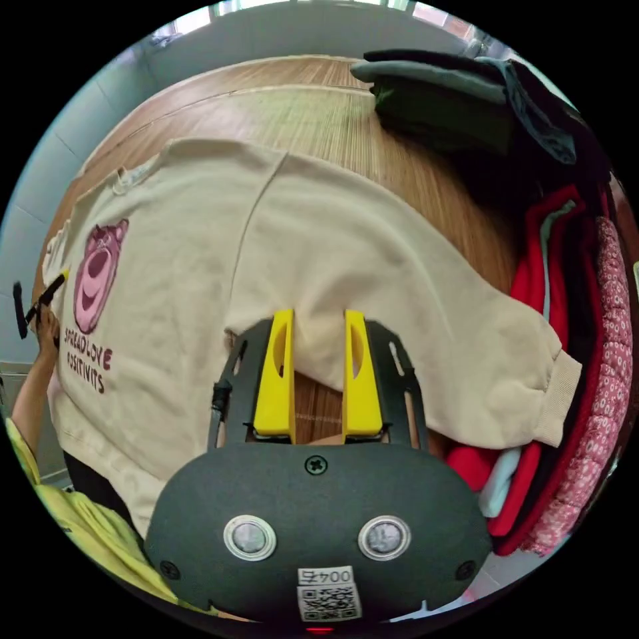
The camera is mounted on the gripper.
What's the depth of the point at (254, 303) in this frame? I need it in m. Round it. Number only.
0.14
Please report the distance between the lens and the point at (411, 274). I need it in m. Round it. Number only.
0.16
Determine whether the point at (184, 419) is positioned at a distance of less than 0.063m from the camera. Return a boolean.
False
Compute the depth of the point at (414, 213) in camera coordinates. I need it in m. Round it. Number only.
0.17
